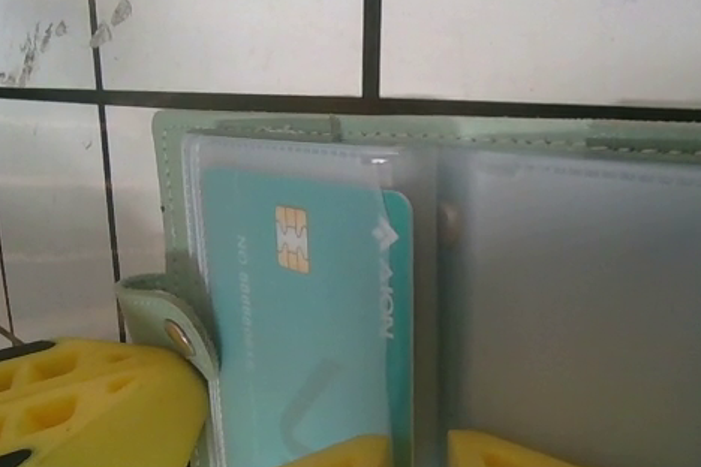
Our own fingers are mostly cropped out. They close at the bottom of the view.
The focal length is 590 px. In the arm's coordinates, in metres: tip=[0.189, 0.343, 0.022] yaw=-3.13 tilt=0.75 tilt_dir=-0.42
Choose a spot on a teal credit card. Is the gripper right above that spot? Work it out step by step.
Teal credit card: pixel (310, 328)
Spot straight below the gripper: (420, 462)
Error right in the picture ≈ -0.023 m
Error up in the picture ≈ 0.018 m
Picture right, in the arm's axes = (cos(yaw), sin(yaw)) = (cos(-3.13), sin(-3.13)) = (-1.000, -0.012)
Picture up, in the arm's axes = (-sin(yaw), cos(yaw)) = (0.012, -1.000)
Move = error right × picture right + error up × picture up = -0.023 × (-1.000, -0.012) + 0.018 × (0.012, -1.000) = (0.023, -0.018) m
New position = tip + move = (0.189, 0.343) + (0.023, -0.018) = (0.212, 0.325) m
Length of the move = √(0.023² + (-0.018)²) = 0.029 m
Lined up (within 0.02 m)? 0.029 ≥ 0.02, so no
